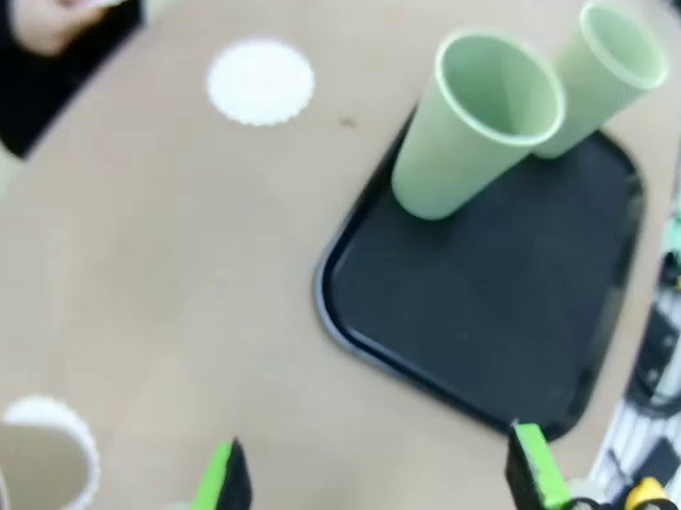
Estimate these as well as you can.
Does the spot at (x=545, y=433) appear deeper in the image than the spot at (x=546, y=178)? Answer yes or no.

no

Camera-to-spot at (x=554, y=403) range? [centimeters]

38 cm

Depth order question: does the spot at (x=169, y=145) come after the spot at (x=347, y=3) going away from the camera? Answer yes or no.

no

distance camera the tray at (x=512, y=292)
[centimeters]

40 cm

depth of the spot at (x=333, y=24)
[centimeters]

46 cm

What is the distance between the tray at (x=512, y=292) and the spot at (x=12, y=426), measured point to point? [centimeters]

40 cm

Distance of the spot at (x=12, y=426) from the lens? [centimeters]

23 cm

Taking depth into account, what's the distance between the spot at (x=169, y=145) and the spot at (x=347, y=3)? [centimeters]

25 cm

